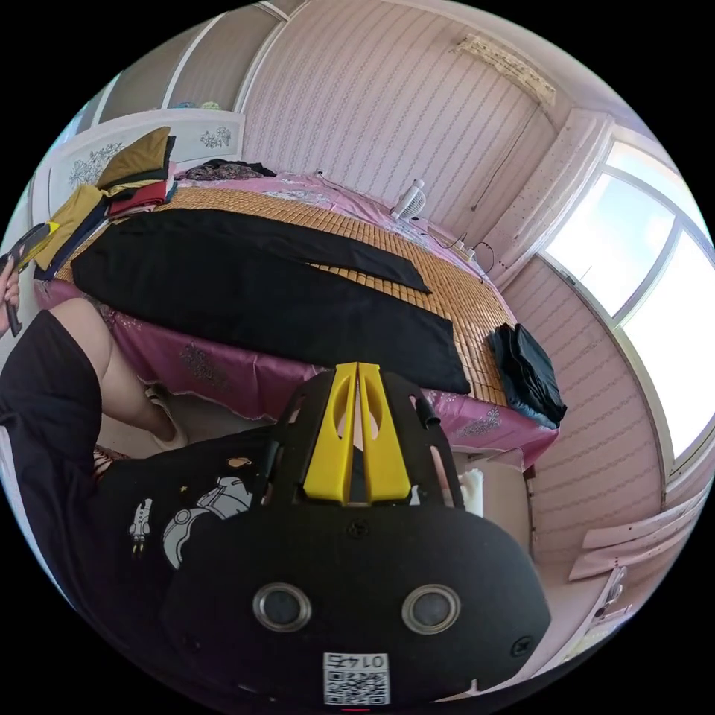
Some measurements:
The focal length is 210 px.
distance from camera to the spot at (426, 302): 0.57 metres
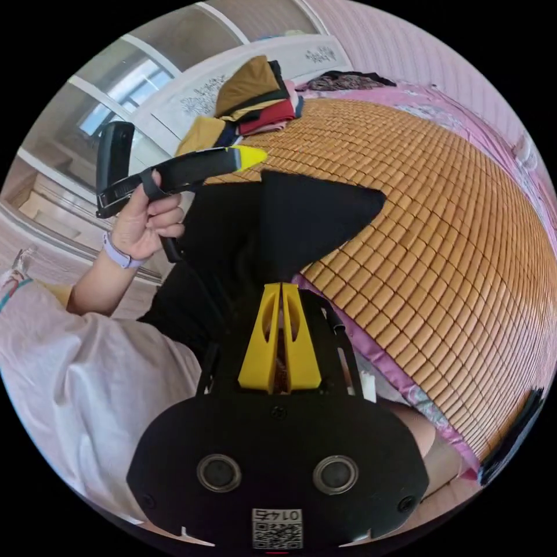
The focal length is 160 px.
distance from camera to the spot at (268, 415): 0.04 metres
